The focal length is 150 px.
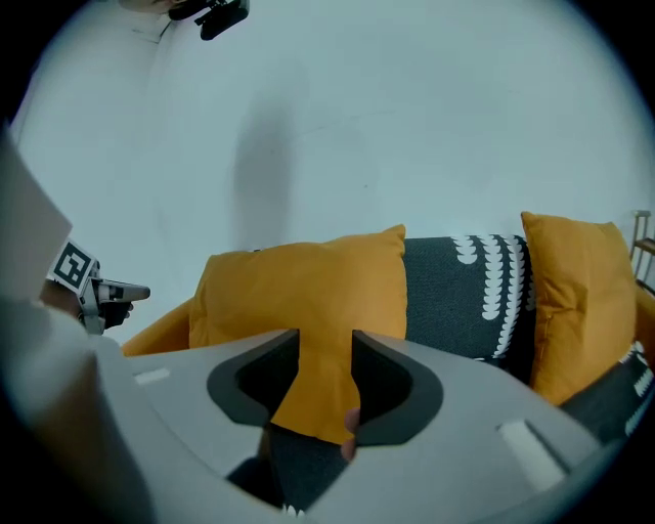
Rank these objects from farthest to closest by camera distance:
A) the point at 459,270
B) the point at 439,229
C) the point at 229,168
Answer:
the point at 229,168
the point at 439,229
the point at 459,270

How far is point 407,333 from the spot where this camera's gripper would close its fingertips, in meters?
0.28

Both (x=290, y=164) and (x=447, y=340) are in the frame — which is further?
(x=290, y=164)

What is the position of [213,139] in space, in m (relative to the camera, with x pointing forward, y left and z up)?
(0.393, 0.402, 0.411)

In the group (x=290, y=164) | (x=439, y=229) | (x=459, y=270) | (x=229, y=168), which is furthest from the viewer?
(x=229, y=168)

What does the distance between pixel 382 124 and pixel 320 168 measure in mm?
172

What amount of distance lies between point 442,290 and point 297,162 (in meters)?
0.44

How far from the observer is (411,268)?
0.29 meters

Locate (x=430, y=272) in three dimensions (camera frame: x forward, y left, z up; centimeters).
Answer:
(27.8, -20.9, -3.4)

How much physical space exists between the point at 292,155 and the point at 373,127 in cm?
20.5

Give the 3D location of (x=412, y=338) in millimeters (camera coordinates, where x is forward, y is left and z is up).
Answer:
(290, -187, -181)

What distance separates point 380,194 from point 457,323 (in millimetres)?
329

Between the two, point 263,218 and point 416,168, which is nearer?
point 416,168

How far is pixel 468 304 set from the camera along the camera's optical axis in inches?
9.75

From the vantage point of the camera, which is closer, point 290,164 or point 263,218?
point 290,164

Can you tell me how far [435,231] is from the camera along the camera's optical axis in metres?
0.30

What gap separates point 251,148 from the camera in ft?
1.22

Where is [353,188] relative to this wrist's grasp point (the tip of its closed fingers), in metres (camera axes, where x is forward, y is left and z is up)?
(0.227, -0.067, 0.206)

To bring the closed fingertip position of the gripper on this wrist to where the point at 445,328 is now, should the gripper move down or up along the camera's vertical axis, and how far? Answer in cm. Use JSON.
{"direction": "down", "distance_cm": 10.1}

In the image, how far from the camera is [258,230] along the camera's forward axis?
0.45m

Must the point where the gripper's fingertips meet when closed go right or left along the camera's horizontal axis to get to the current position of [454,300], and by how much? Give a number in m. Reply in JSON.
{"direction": "right", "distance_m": 0.270}

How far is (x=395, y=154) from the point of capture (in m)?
0.28

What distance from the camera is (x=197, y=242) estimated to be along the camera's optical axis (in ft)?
1.89

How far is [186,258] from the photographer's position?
25.54 inches

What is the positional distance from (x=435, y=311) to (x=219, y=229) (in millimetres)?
706

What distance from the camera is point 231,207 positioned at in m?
0.46

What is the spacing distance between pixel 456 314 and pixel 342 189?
0.38 metres
